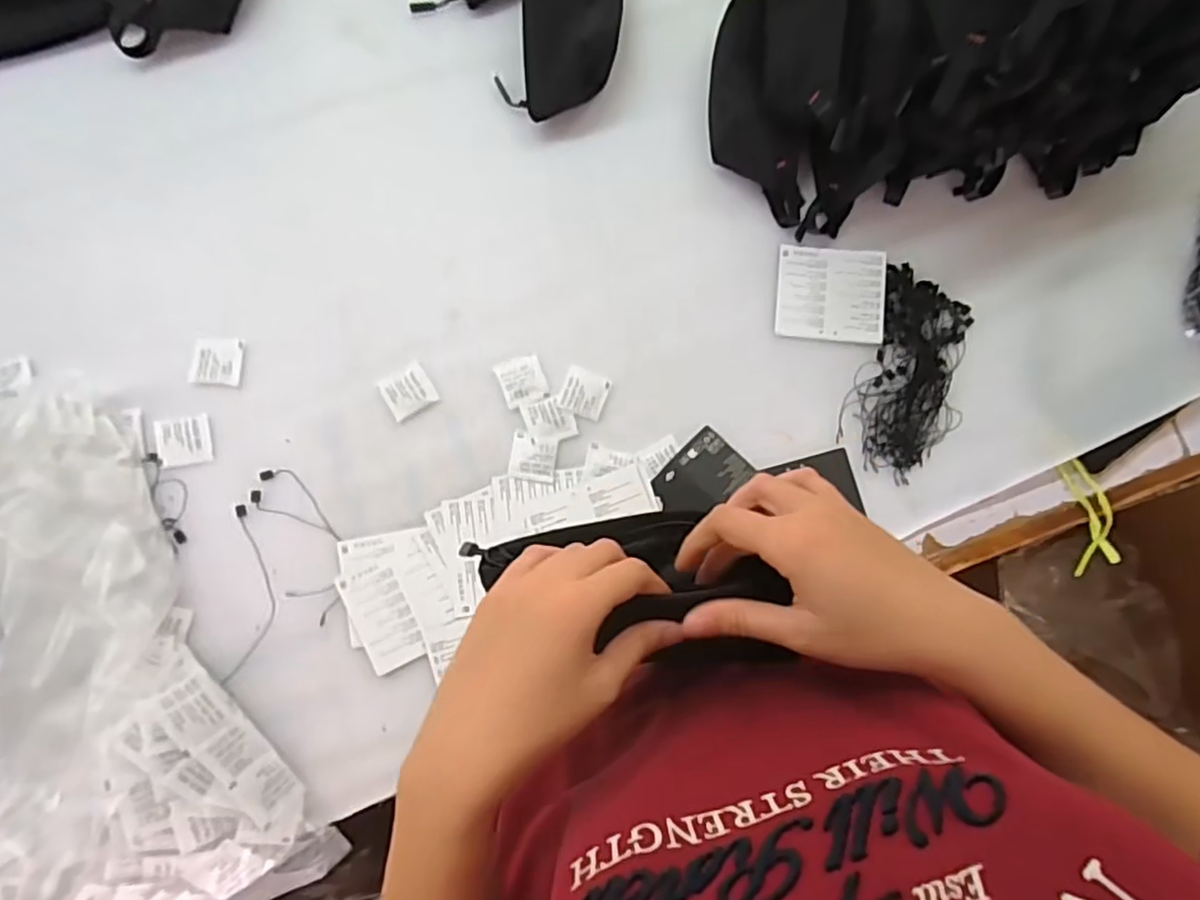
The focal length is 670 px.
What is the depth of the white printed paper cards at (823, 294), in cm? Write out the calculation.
Edges: (776, 294), (885, 294)
True span: about 10.1 cm
Span in pixels = 885 - 776 = 109 px
Distance from the camera = focal length * true span / span in pixels = 670 * 10.1 / 109 = 62.1 cm
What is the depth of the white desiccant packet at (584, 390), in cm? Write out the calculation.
Edges: (561, 385), (606, 403)
True span: about 4.2 cm
Span in pixels = sqrt((606 - 561)^2 + (403 - 385)^2) = 48 px
Distance from the camera = focal length * true span / span in pixels = 670 * 4.2 / 48 = 58.6 cm
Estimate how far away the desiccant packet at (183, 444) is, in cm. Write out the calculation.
Edges: (153, 446), (213, 437)
True span: about 5.0 cm
Span in pixels = sqrt((213 - 153)^2 + (446 - 437)^2) = 61 px
Distance from the camera = focal length * true span / span in pixels = 670 * 5.0 / 61 = 54.9 cm
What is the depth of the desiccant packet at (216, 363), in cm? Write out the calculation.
Edges: (190, 364), (244, 364)
True span: about 4.6 cm
Span in pixels = 244 - 190 = 54 px
Distance from the camera = focal length * true span / span in pixels = 670 * 4.6 / 54 = 57.1 cm
